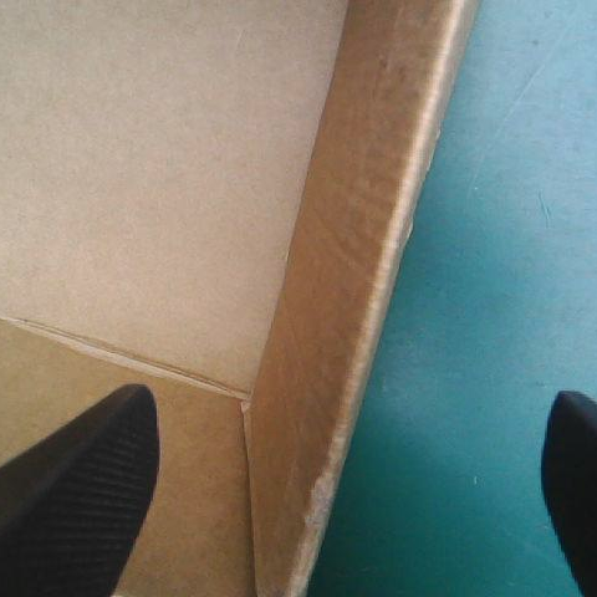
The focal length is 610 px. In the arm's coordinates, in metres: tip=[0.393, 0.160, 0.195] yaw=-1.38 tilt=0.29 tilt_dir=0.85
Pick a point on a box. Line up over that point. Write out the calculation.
Box: pixel (184, 179)
Going straight down, the gripper lands at: (355, 420)
Gap right in the picture ≈ -0.082 m
Gap up in the picture ≈ 0.049 m
Picture right, in the arm's axes = (cos(yaw), sin(yaw)) = (cos(-1.38), sin(-1.38)) = (0.190, -0.982)
Picture up, in the arm's axes = (-sin(yaw), cos(yaw)) = (0.982, 0.190)
Move = gap right * picture right + gap up * picture up = -0.082 * (0.190, -0.982) + 0.049 * (0.982, 0.190) = (0.033, 0.090) m
New position = tip + move = (0.393, 0.160) + (0.033, 0.090) = (0.426, 0.250) m
Distance to move = sqrt(0.033^2 + 0.090^2) = 0.096 m
Lined up before moving (within 0.02 m)? 0.096 >= 0.02, so no
